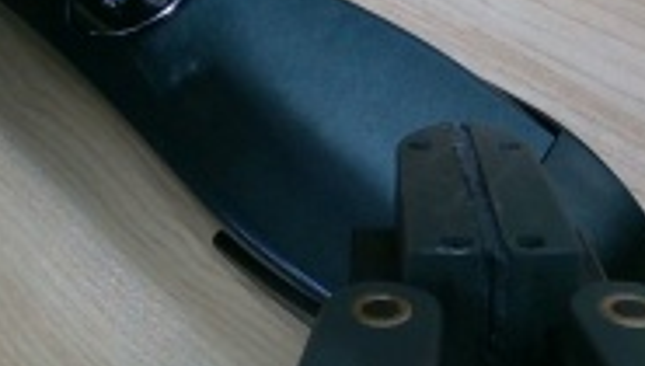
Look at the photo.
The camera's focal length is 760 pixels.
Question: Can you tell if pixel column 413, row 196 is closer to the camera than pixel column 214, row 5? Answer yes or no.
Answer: Yes

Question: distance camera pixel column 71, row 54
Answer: 145 millimeters

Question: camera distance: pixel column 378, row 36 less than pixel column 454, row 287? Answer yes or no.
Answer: No

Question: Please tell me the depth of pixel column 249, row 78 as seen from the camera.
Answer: 135 millimeters

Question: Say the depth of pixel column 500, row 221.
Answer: 66 millimeters

